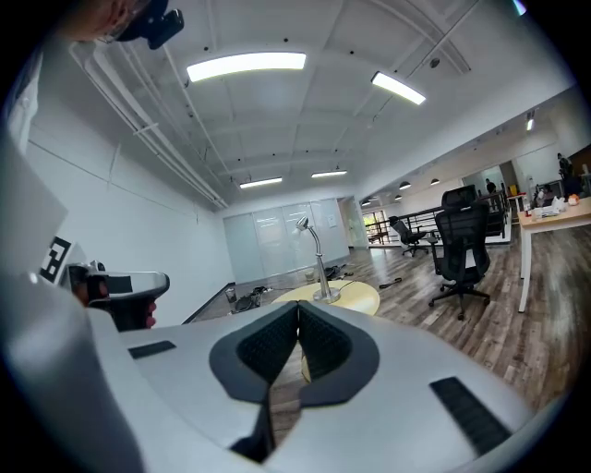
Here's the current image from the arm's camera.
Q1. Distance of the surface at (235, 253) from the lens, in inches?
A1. 185.4 inches

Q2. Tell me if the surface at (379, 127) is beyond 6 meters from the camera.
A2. nope

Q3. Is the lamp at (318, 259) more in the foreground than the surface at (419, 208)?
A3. yep

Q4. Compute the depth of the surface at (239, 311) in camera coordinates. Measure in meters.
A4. 2.143 meters

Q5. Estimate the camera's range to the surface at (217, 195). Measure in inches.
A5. 142.5 inches

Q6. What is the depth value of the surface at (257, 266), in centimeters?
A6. 478.4 centimeters

